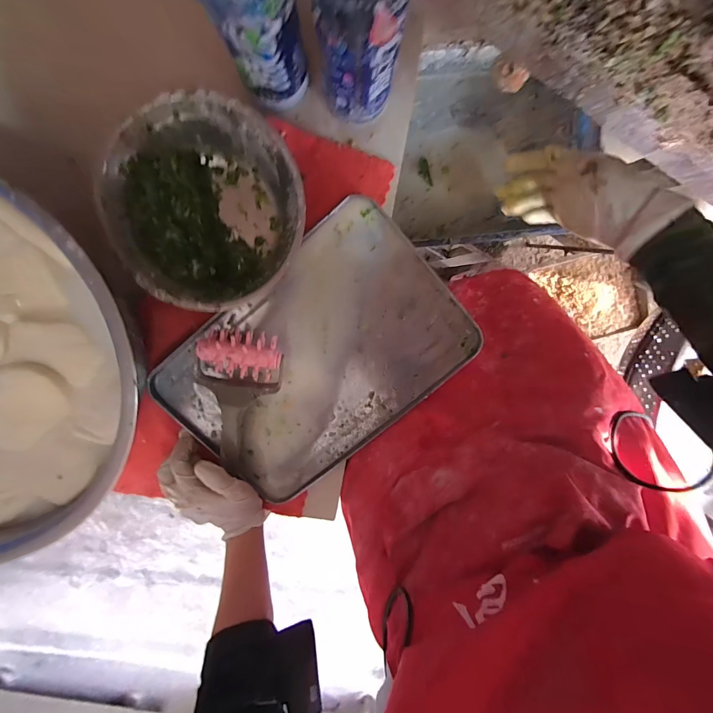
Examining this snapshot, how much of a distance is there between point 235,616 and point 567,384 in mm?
460

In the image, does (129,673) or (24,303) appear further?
(129,673)

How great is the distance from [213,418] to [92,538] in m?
1.36

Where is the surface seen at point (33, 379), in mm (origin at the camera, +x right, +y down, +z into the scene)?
(-306, 22, 317)

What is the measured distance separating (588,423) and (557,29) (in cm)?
36.9

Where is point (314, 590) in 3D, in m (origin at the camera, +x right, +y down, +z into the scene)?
(-0.176, 1.007, 1.433)

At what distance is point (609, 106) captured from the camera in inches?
11.97

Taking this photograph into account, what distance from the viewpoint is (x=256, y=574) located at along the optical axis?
38.6cm

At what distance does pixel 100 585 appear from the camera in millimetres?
1400

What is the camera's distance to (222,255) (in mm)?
368

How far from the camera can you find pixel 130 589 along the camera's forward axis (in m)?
1.40

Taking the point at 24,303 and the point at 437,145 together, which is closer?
the point at 24,303

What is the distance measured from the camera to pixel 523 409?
41.0 centimetres

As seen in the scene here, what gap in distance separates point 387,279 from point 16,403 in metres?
0.40

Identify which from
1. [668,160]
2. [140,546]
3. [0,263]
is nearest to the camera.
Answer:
[0,263]

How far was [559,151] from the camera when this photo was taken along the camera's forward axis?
0.33 m

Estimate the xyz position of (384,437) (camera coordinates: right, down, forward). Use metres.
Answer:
(0.035, 0.100, 0.405)

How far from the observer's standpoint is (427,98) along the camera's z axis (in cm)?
59.3

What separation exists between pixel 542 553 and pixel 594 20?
0.45 metres

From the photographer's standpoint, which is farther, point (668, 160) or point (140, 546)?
point (140, 546)

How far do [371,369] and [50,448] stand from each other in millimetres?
341

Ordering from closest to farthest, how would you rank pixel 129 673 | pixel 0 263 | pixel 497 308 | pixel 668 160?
pixel 0 263 → pixel 668 160 → pixel 497 308 → pixel 129 673

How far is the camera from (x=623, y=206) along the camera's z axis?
292 millimetres
